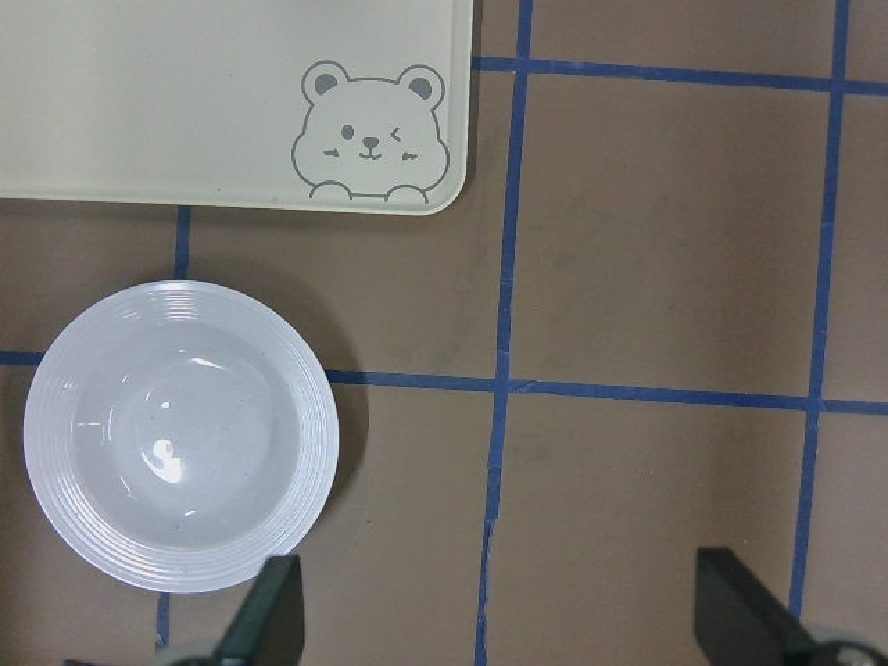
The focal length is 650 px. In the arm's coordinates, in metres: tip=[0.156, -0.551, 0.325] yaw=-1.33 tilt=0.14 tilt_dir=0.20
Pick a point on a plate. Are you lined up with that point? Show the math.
Plate: at (183, 426)
Going straight down, the gripper lands at: (462, 421)
Error right in the image: about -0.207 m
Error up in the image: about 0.001 m
Image right, in the arm's axes = (cos(yaw), sin(yaw)) = (cos(-1.33), sin(-1.33)) = (0.238, -0.971)
Image up, in the arm's axes = (-sin(yaw), cos(yaw)) = (0.971, 0.238)
Move = error right * image right + error up * image up = -0.207 * (0.238, -0.971) + 0.001 * (0.971, 0.238) = (-0.048, 0.201) m
New position = tip + move = (0.156, -0.551) + (-0.048, 0.201) = (0.108, -0.350) m
Distance to move = sqrt((-0.048)^2 + 0.201^2) = 0.207 m
Lined up (within 0.02 m)? 0.207 >= 0.02, so no
